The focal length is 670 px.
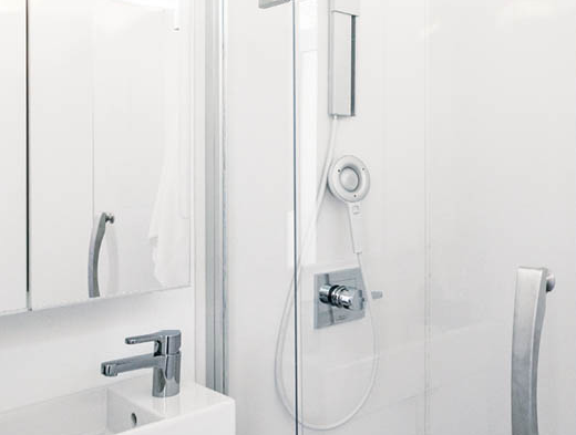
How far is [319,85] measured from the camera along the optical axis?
4.71ft

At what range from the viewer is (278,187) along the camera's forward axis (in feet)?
5.12

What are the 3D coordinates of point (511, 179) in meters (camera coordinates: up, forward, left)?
(0.07, 1.18, -0.40)

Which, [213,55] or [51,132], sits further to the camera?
[213,55]

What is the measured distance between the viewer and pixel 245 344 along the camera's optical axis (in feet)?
5.40

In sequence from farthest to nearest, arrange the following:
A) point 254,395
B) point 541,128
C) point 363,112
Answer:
1. point 254,395
2. point 363,112
3. point 541,128

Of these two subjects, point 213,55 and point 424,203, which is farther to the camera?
point 213,55

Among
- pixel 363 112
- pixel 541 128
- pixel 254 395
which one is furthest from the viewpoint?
pixel 254 395

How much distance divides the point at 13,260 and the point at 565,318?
101cm

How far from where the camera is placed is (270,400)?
1.63 meters

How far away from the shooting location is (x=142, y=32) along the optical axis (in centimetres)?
145

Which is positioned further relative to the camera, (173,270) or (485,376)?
(173,270)

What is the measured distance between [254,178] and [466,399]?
703 millimetres

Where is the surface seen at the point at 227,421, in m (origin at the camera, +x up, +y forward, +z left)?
(-0.42, 1.37, 0.12)

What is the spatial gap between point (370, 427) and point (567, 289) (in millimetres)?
543

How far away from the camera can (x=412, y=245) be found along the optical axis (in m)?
1.32

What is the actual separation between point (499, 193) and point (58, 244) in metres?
0.86

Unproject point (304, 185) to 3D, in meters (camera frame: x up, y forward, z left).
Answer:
(0.07, 1.49, -0.04)

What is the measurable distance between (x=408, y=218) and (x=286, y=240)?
0.33 metres

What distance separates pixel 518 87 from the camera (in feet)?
3.81

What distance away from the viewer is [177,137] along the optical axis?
1.51 m

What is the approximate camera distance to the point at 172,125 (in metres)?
1.50

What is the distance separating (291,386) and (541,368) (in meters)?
0.63
